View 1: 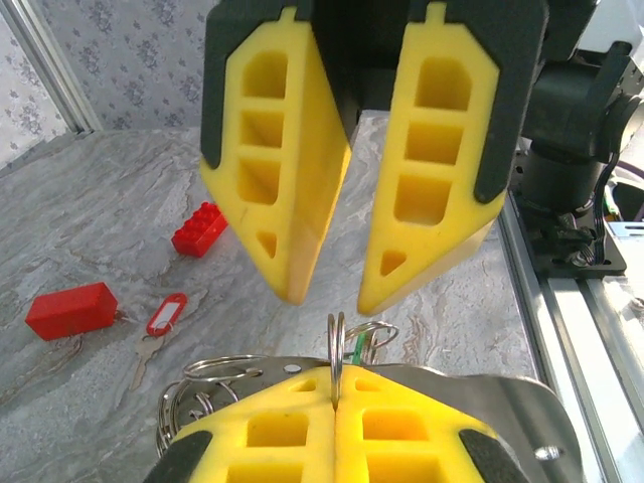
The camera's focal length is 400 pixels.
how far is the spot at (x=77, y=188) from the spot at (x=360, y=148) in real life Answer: Around 39.6 cm, point to point.
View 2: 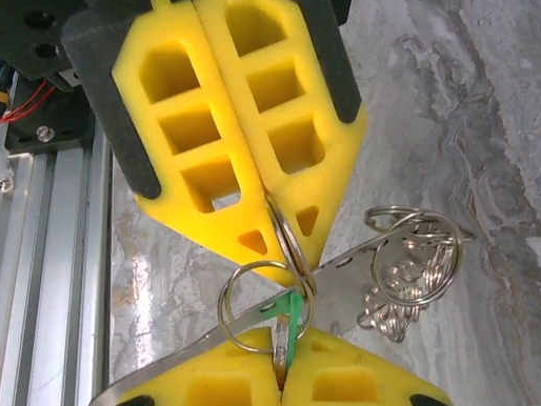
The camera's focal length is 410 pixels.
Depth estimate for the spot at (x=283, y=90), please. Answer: I'd estimate 8.7 cm.
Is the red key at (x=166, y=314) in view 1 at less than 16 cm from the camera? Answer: No.
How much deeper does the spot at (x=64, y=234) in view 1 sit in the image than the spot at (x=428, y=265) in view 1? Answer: Roughly 38.3 cm.
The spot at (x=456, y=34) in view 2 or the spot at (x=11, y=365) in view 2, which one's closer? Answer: It's the spot at (x=11, y=365) in view 2.
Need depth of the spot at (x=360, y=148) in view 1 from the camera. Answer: Roughly 53.5 cm from the viewpoint.
